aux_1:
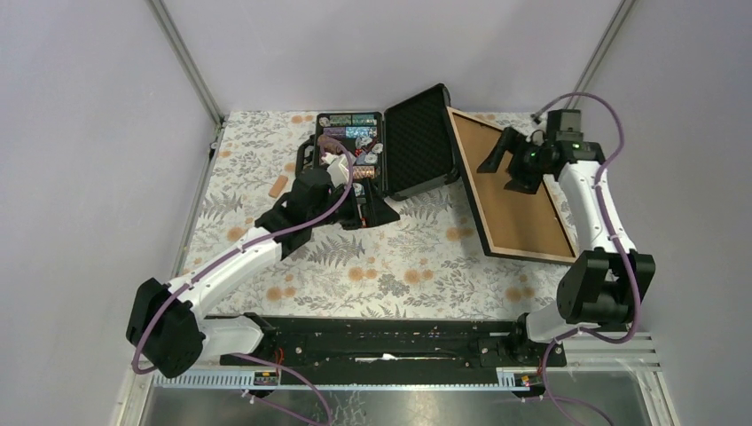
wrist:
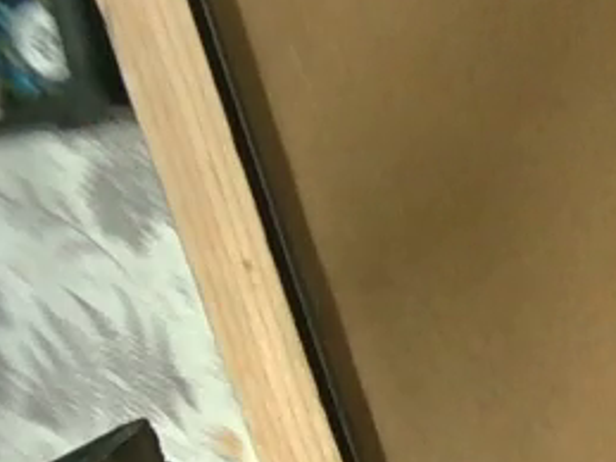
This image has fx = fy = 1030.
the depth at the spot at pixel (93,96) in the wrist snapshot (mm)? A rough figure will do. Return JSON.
{"result_mm": 414}
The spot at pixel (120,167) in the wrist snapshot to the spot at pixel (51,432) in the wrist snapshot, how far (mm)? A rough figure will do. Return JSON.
{"result_mm": 188}
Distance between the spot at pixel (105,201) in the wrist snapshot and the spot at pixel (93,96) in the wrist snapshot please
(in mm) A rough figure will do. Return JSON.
{"result_mm": 108}
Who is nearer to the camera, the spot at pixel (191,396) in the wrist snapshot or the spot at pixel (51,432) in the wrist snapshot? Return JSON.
{"result": "spot at pixel (191,396) in the wrist snapshot"}
